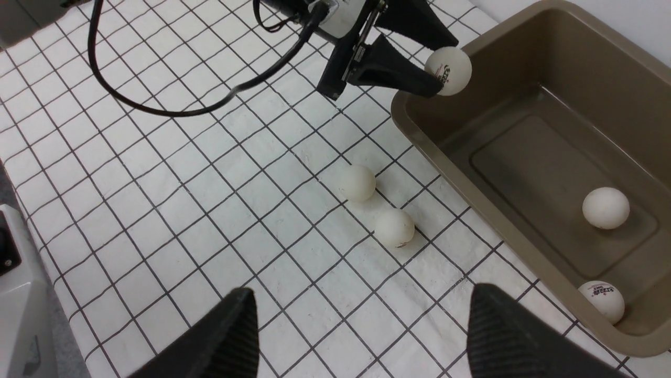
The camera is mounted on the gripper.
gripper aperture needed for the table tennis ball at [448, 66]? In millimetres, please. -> around 31 mm
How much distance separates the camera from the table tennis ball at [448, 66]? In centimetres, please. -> around 39.1 cm
